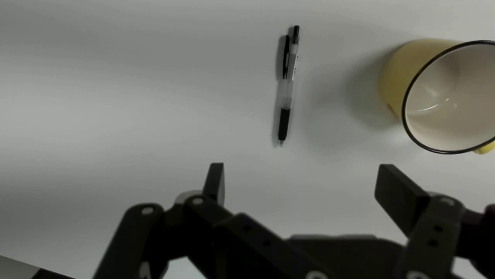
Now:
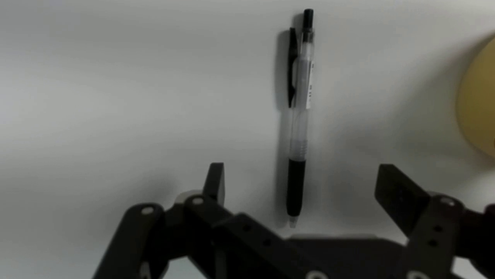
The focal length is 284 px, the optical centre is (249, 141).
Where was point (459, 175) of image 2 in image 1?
[379, 125]
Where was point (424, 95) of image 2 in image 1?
[360, 77]
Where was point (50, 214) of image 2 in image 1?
[146, 130]
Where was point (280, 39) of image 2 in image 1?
[280, 40]
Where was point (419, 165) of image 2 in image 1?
[356, 117]
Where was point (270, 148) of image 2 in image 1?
[271, 101]
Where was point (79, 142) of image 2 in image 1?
[166, 90]
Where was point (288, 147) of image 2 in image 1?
[281, 101]
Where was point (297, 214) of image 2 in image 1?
[284, 139]
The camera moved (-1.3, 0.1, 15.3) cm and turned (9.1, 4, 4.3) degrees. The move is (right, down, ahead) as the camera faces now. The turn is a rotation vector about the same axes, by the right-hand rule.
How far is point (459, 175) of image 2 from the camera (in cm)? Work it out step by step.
Match in image 1: (379, 125)
Lens distortion: small
With the camera's turn undone = (379, 125) rotated by (-9.1, -4, -4.3) degrees = (356, 161)
Disparity in x = 356 - 459 = -103 px
Pixels from centre = 356 - 249 = 107 px
Depth = (focal length · move right - pixels from centre · move ahead) / disparity = (284 · (-1.3) - 107 · 15.3) / (-103) = (-369.2 - 1637.1) / (-103) = -2006.3 / (-103) = 19.5 cm
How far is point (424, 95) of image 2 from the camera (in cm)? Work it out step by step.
Match in image 1: (360, 77)
Lens distortion: small
With the camera's turn undone = (360, 77) rotated by (-9.1, -4, -4.3) degrees = (332, 117)
Disparity in x = 332 - 424 = -92 px
Pixels from centre = 332 - 249 = 83 px
Depth = (focal length · move right - pixels from centre · move ahead) / disparity = (284 · (-1.3) - 83 · 15.3) / (-92) = (-369.2 - 1269.9) / (-92) = -1639.1 / (-92) = 17.8 cm
